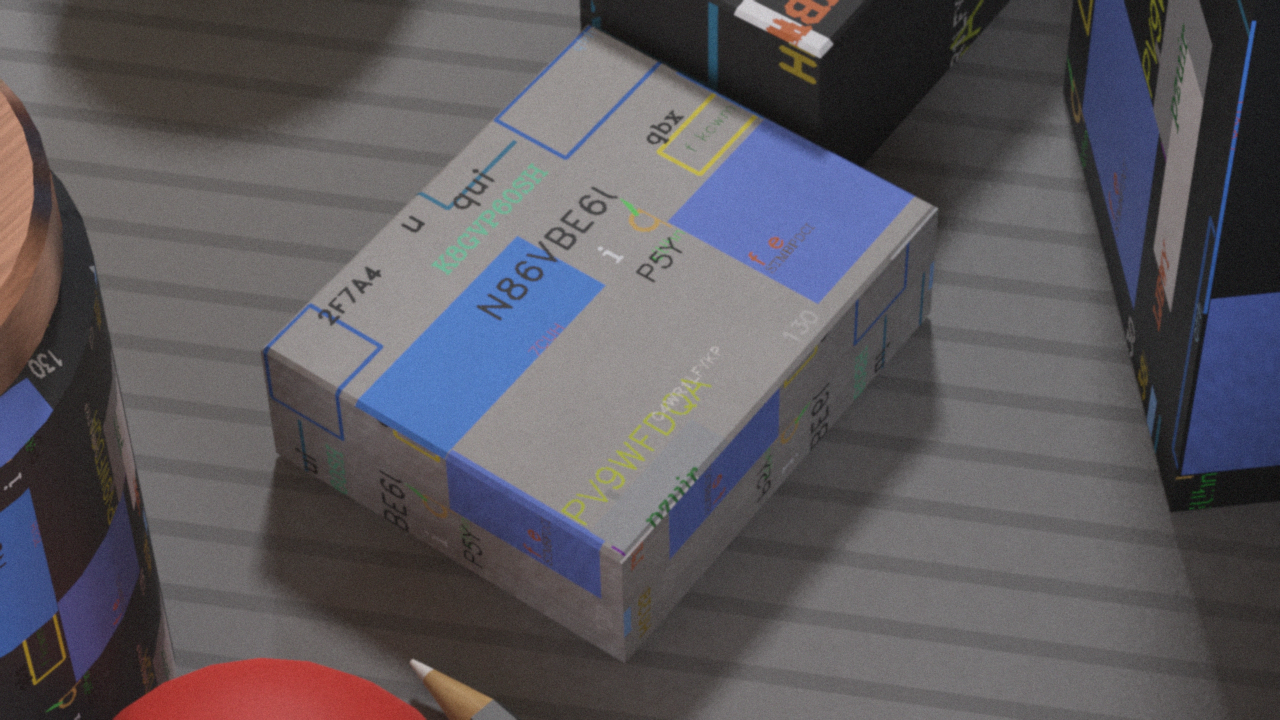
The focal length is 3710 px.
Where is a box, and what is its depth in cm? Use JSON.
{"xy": [602, 337], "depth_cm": 56.9}
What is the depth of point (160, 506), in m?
0.584
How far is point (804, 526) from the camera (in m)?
0.580
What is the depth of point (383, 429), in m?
0.561
